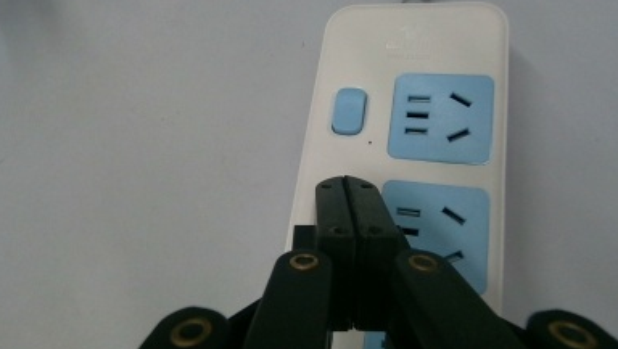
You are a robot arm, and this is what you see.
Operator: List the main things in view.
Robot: Power strip, black gripper, pale surface
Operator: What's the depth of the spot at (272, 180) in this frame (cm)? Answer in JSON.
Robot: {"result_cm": 16.3}
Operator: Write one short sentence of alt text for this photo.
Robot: A black gripper reaches over a white power strip with blue socket panels on a pale surface.
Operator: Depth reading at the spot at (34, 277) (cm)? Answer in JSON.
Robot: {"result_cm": 17.8}
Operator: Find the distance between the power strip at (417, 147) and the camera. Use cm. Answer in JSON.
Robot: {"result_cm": 12.2}
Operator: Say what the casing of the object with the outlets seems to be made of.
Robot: Hard plastic
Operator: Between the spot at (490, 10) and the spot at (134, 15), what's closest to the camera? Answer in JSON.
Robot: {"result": "spot at (490, 10)"}
